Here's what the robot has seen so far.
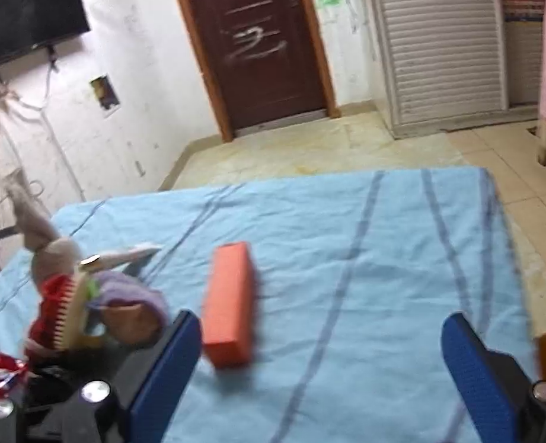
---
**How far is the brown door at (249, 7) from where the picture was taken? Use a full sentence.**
From where the picture was taken, the brown door at (249, 7) is about 223.3 centimetres away.

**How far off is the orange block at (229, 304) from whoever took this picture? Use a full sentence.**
The camera is separated from the orange block at (229, 304) by 21.2 centimetres.

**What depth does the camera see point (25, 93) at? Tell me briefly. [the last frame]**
The camera sees point (25, 93) at a depth of 115.8 centimetres.

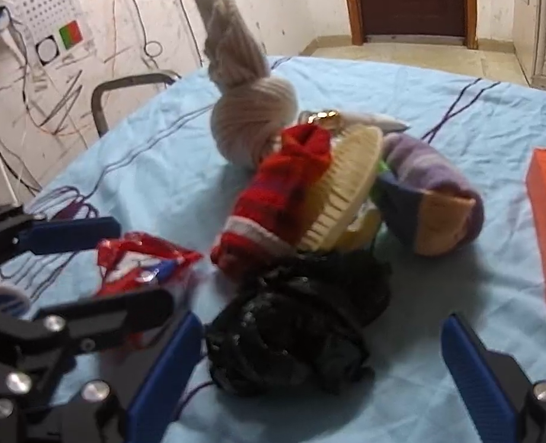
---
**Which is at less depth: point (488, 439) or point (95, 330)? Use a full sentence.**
When point (488, 439) and point (95, 330) are compared by distance to the camera, the closer is point (488, 439).

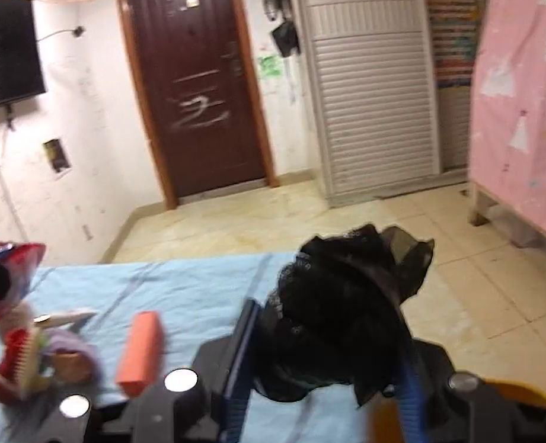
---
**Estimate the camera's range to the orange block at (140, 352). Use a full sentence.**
The distance between the camera and the orange block at (140, 352) comes out to 27.2 centimetres.

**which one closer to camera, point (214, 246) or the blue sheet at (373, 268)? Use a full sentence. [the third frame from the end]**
Looking at point (214, 246) and the blue sheet at (373, 268), what sits nearer the lens is the blue sheet at (373, 268).

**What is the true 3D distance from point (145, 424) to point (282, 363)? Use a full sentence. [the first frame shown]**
In the real scene, point (145, 424) and point (282, 363) are separated by 13.1 centimetres, point to point.

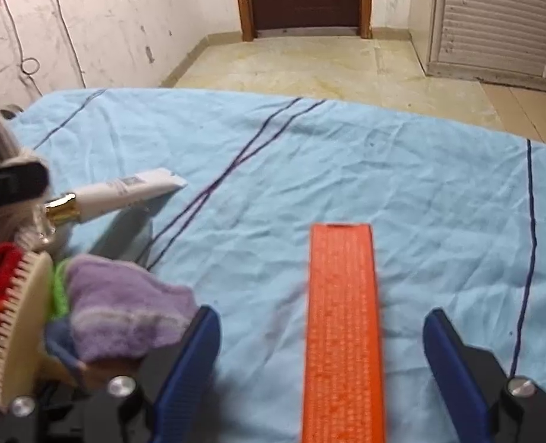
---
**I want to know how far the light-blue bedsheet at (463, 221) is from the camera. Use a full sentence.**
The light-blue bedsheet at (463, 221) is at a depth of 15.5 centimetres.

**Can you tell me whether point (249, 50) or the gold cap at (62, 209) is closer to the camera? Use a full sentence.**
Out of point (249, 50) and the gold cap at (62, 209), closest to the camera is the gold cap at (62, 209).

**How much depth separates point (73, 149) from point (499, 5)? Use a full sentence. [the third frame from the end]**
Measured from the camera, point (499, 5) sits behind point (73, 149) by 78.4 centimetres.

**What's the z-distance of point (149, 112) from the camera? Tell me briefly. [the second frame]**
The camera sees point (149, 112) at a depth of 36.5 centimetres.

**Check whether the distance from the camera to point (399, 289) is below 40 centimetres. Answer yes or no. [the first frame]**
Yes.

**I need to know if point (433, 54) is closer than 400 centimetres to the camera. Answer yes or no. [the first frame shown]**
Yes.

